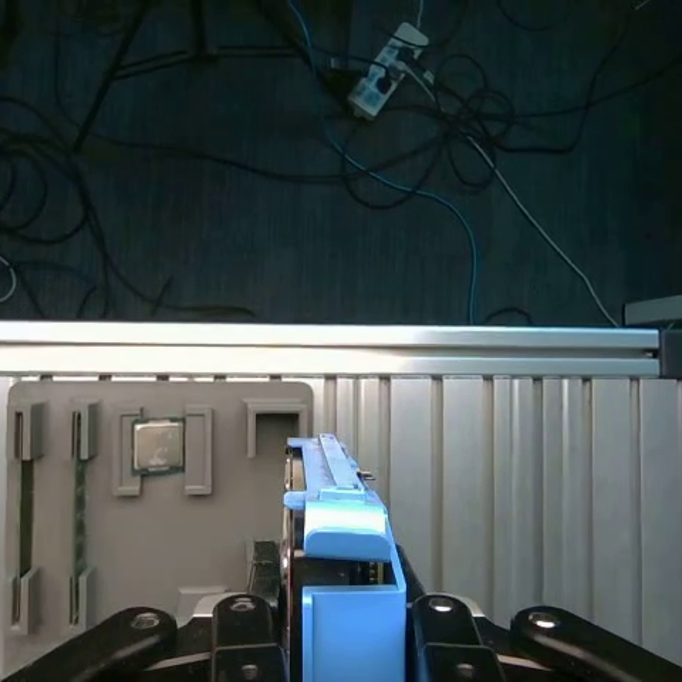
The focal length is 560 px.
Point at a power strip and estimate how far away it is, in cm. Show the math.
Position in the image: (375, 88)
Endpoints: (356, 114), (417, 30)
Span in pixels = √((417 − 356)² + (114 − 30)²) = 104 px
True span ≈ 24.7 cm
Distance from the camera = focal length × true span ÷ span in pixels = 560 × 24.7 ÷ 104 = 133.0 cm
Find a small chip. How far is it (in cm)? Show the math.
Position in the image: (157, 436)
Endpoints: (158, 419), (158, 473)
Span in pixels = 473 − 419 = 54 px
True span ≈ 3.6 cm
Distance from the camera = focal length × true span ÷ span in pixels = 560 × 3.6 ÷ 54 = 37.3 cm
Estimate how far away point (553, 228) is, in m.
1.309
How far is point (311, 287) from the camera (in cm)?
125.1
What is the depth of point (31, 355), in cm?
39.0
